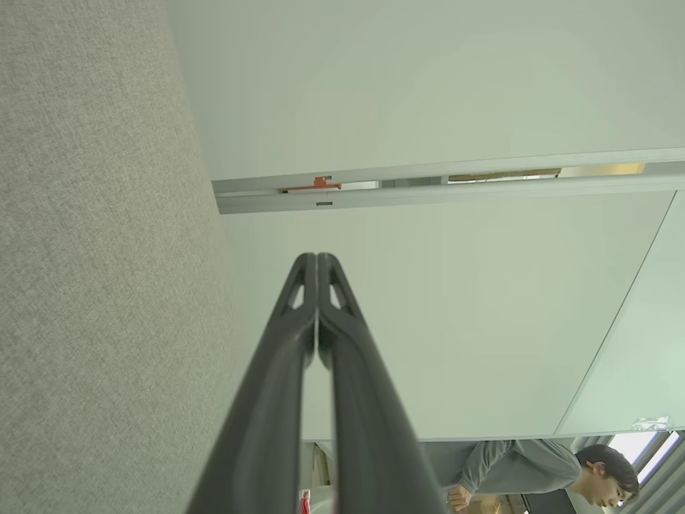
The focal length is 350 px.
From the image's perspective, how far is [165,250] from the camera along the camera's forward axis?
10.72 inches

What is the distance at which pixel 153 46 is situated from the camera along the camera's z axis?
0.271 meters

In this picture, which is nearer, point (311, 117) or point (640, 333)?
point (311, 117)

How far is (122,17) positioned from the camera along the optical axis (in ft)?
0.742

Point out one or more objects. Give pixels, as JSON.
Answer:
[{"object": "person", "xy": [526, 467]}]

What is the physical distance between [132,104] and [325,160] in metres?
0.501

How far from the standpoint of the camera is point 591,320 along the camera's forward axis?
0.942m

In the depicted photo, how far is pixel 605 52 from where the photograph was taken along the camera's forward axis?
2.041 ft

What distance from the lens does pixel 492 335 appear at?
3.213 ft

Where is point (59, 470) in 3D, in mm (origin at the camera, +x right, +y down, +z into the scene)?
(-146, 112, 163)

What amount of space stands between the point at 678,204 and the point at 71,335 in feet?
3.488

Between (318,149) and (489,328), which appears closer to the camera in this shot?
(318,149)

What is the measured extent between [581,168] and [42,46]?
87.8 centimetres

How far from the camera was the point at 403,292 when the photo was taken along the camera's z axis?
35.12 inches

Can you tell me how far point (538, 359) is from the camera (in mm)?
1029

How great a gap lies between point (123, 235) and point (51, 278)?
0.064 m

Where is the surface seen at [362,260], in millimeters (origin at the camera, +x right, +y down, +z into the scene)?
(45, 6, 835)

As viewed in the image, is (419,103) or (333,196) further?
(333,196)
